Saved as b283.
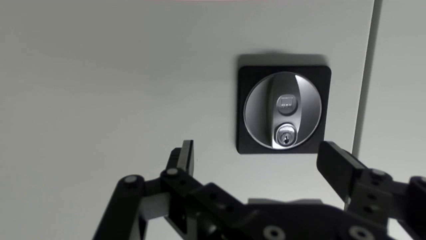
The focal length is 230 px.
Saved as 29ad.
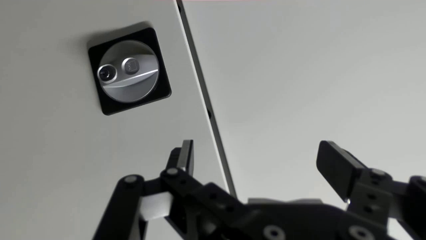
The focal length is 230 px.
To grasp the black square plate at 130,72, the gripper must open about 8.9 cm.
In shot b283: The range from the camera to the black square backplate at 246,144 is 22.4 cm.
